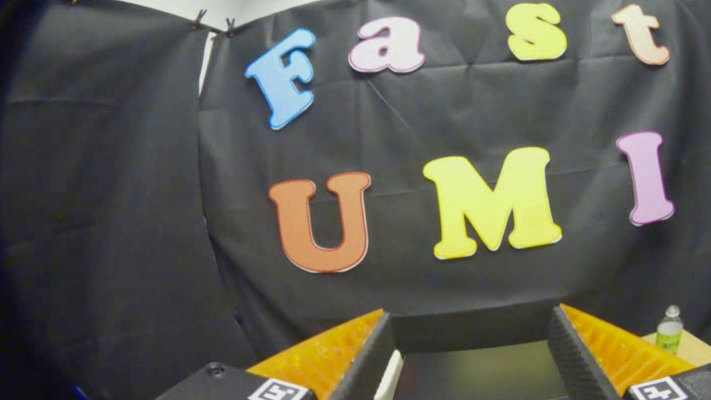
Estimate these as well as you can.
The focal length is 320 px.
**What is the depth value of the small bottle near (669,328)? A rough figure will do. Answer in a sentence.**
Relative to the camera, the small bottle near (669,328) sits at a depth of 37 centimetres.

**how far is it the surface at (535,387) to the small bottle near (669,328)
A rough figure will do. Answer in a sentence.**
As the crow flies, the surface at (535,387) to the small bottle near (669,328) is 36 centimetres.

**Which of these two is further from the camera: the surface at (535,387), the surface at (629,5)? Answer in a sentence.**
Between the surface at (629,5) and the surface at (535,387), the one that lies farther from the camera is the surface at (629,5).

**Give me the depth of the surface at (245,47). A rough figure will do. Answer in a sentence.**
The camera depth at the surface at (245,47) is 103 centimetres.

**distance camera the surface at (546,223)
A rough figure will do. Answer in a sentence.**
The surface at (546,223) has a depth from the camera of 73 centimetres.

